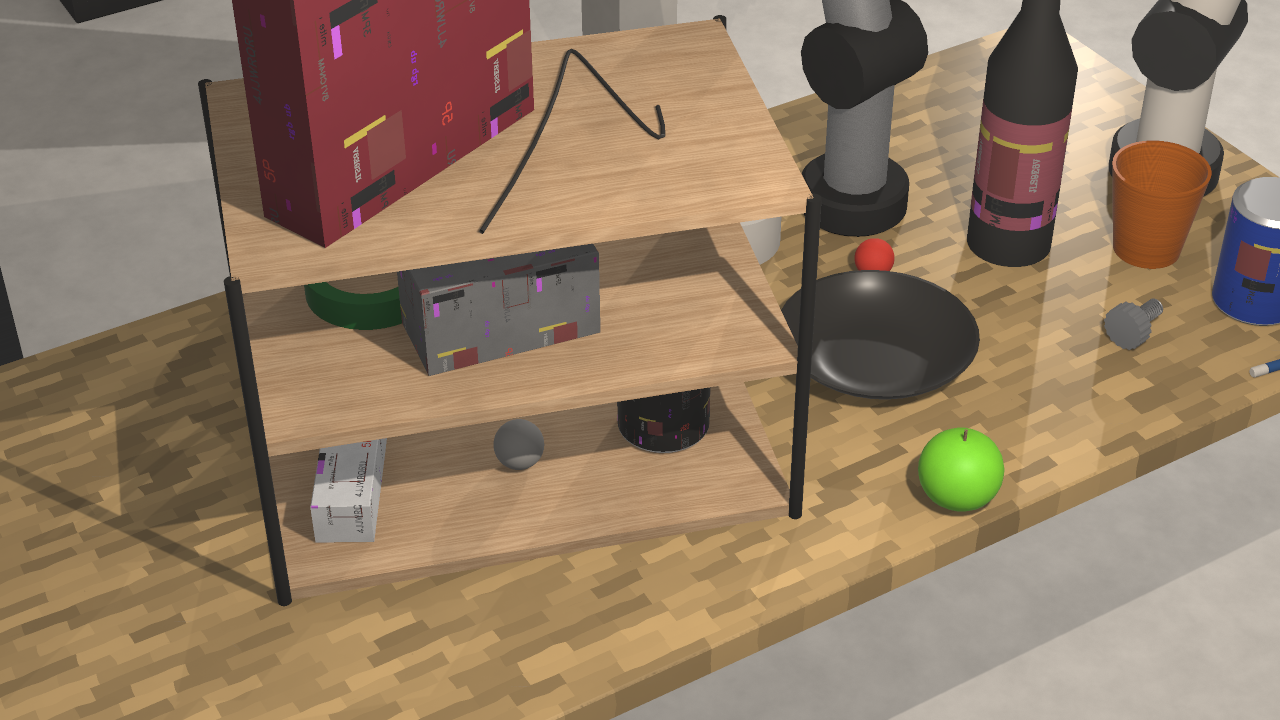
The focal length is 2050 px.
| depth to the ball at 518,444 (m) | 1.6 |
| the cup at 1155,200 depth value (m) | 1.8 |
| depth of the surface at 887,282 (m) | 1.8 |
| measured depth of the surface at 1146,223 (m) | 1.8 |
